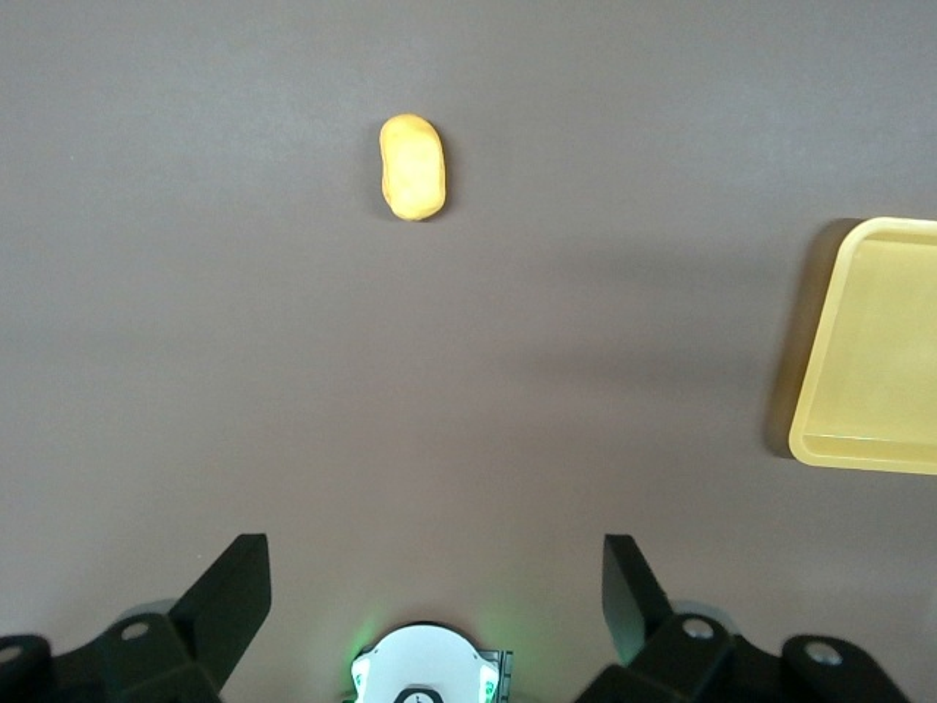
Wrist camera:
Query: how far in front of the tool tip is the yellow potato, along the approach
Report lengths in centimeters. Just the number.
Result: 34.9
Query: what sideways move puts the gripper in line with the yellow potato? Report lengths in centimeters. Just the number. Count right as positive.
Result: -4.3
